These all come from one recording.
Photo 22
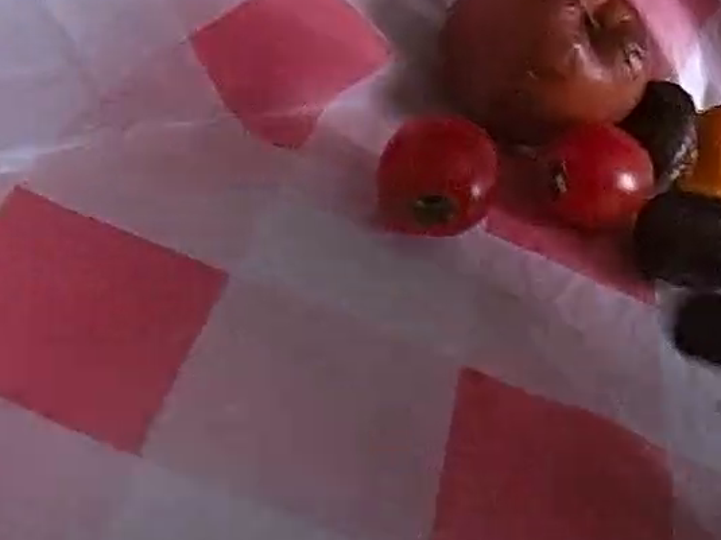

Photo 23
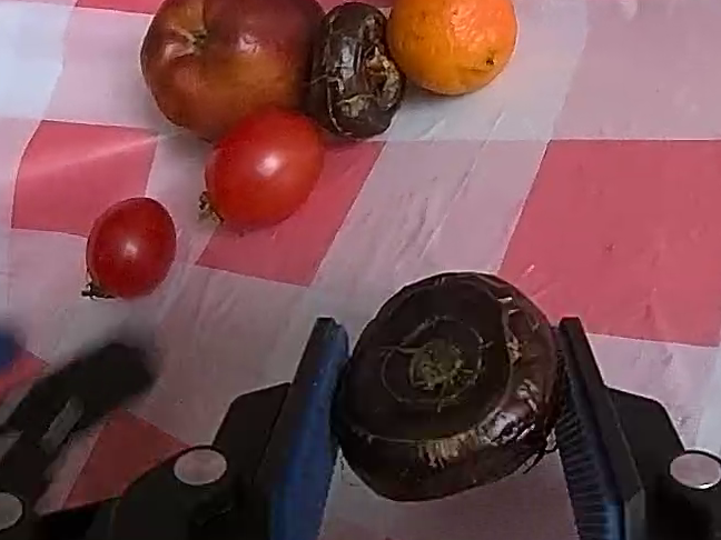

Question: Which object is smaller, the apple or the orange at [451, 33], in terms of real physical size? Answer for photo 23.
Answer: The orange.

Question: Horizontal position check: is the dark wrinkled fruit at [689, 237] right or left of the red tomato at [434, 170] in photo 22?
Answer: Right.

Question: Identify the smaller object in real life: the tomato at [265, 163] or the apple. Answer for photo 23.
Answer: The tomato.

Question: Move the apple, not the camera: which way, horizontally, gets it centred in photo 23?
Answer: Right.

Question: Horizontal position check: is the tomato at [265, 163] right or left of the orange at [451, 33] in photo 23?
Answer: Left.

